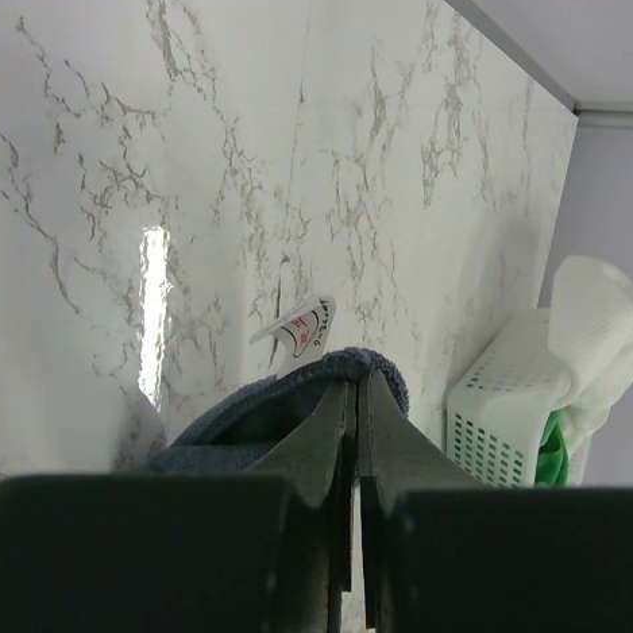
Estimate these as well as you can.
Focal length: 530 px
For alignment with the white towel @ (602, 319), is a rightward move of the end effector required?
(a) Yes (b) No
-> a
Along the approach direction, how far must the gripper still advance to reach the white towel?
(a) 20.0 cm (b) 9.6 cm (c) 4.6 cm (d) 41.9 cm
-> a
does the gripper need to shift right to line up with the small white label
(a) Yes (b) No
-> b
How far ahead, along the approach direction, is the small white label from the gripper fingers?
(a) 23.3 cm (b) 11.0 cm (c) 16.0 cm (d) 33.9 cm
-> b
